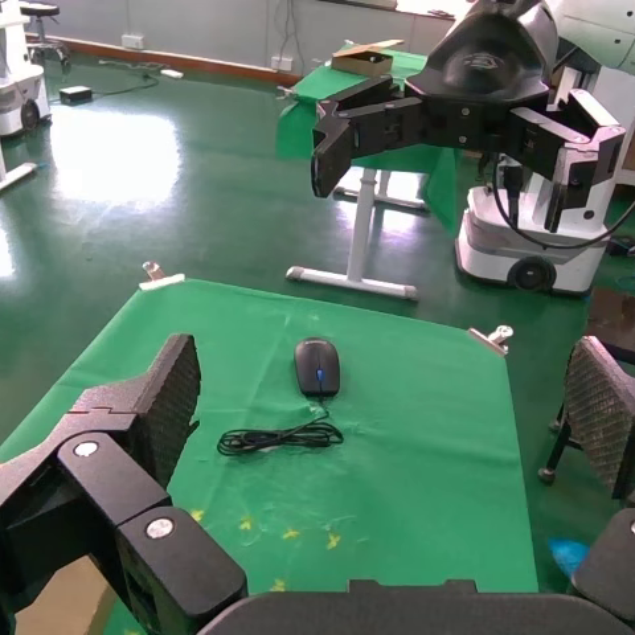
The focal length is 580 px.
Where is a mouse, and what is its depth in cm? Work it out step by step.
Position in the image: (316, 356)
Endpoints: (296, 367), (339, 367)
Apparent size = 339 - 296 = 43 px
Actual size ≈ 5.5 cm
Distance = focal length · actual size / apparent size = 580 · 5.5 / 43 = 74.2 cm
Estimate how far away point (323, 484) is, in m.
0.609
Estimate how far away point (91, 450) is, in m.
0.103
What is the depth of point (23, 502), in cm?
9.7
